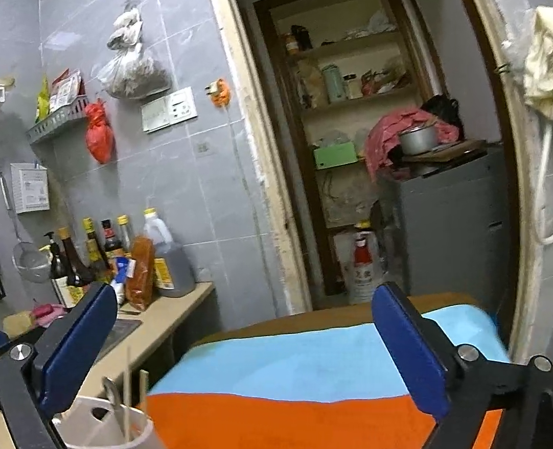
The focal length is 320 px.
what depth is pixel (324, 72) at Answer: 187.8 cm, roughly.
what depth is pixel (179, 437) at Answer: 33.3 cm, roughly.
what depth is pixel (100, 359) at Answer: 54.5 cm, roughly.
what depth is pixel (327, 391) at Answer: 38.6 cm, roughly.
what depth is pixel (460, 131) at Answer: 145.5 cm, roughly.
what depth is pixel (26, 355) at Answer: 5.9 cm, roughly.
